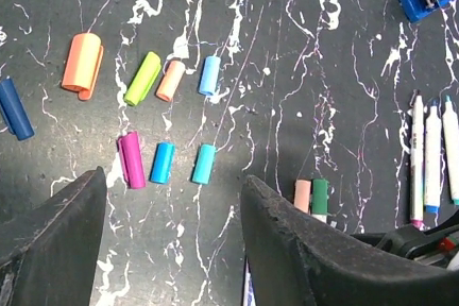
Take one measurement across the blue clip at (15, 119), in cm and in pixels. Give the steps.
Physical size ≈ 4.1 cm
Opposite edges: (0, 83), (24, 139)
Apparent size = √((24 - 0)² + (139 - 83)²) = 61 px
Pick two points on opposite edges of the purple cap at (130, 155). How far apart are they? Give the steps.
Physical size ≈ 3.9 cm
Opposite edges: (127, 135), (135, 188)
Apparent size = √((135 - 127)² + (188 - 135)²) = 54 px
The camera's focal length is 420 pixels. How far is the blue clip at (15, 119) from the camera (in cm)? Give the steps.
Depth = focal length · physical size / apparent size = 420 · 4.1 / 61 = 28.2 cm
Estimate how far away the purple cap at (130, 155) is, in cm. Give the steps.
Depth = focal length · physical size / apparent size = 420 · 3.9 / 54 = 30.3 cm
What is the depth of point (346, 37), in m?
0.393
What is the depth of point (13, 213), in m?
0.283
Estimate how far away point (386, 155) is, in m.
0.398
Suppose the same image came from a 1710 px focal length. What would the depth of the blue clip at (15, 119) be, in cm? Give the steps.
Depth = focal length · physical size / apparent size = 1710 · 4.1 / 61 = 114.9 cm
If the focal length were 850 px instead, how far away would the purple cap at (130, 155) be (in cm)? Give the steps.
Depth = focal length · physical size / apparent size = 850 · 3.9 / 54 = 61.4 cm
